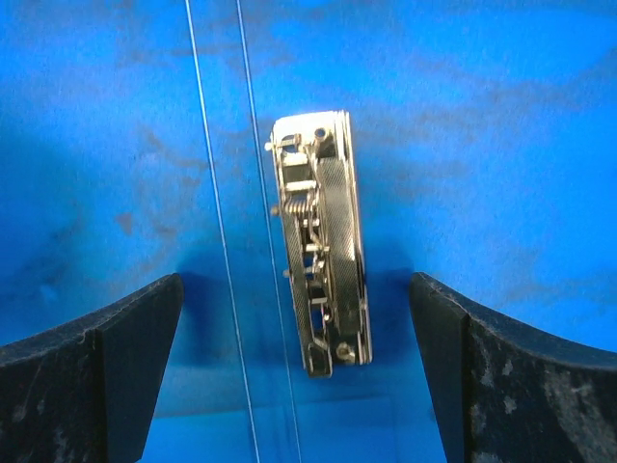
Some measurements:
please estimate depth for pixel [257, 145]
Measure in cm. Answer in JSON. Answer: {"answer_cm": 13.9}
How far back from the lens is pixel [85, 35] in cm? Answer in JSON. Answer: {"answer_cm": 13.3}
Say the depth of pixel [126, 61]. Measure in cm. Answer in JSON. Answer: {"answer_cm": 13.4}
Distance from pixel [126, 61] to pixel [77, 202] in cm? Answer in JSON. Answer: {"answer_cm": 5.6}
10 cm — is pixel [77, 202] closer than that to the camera? Answer in JSON. Answer: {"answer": false}
Give me the range from the camera to pixel [398, 86]. Measure in cm. Answer in JSON. Answer: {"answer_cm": 13.5}
Are the camera and pixel [222, 140] separated by more than 9 cm? Answer in JSON. Answer: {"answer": true}
